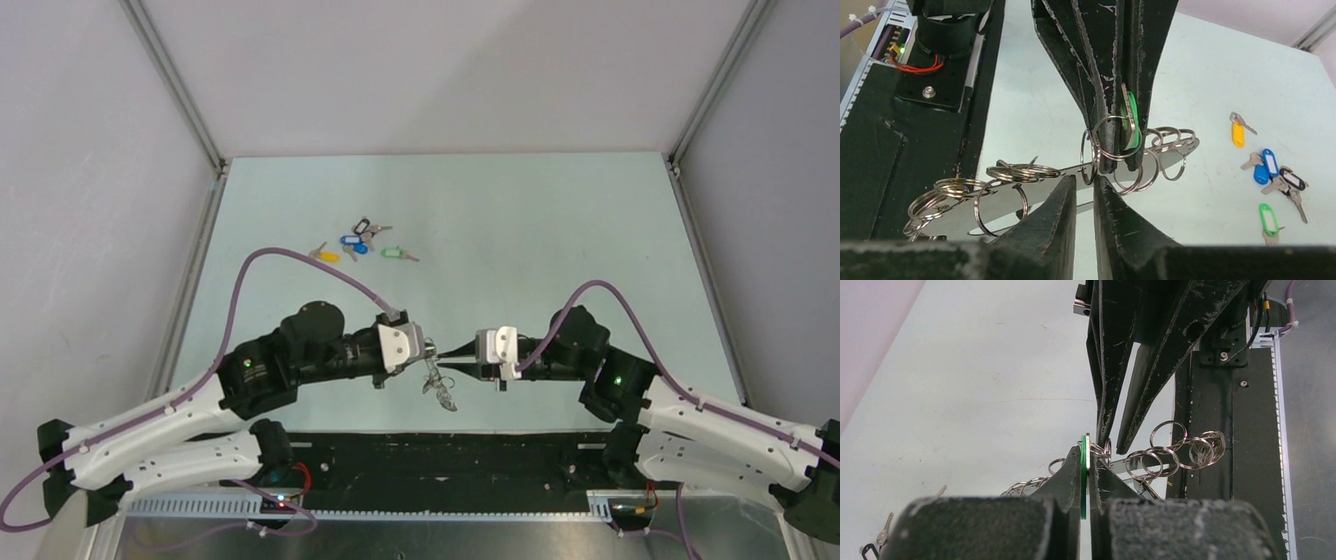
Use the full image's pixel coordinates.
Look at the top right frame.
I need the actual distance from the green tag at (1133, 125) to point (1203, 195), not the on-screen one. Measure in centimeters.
38.3 centimeters.
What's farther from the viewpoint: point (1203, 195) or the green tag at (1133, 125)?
Point (1203, 195).
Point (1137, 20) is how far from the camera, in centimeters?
11.4 centimeters.
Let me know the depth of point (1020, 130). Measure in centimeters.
43.5 centimeters.
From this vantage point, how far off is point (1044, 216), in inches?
3.8 inches.
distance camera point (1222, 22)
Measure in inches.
31.9 inches.
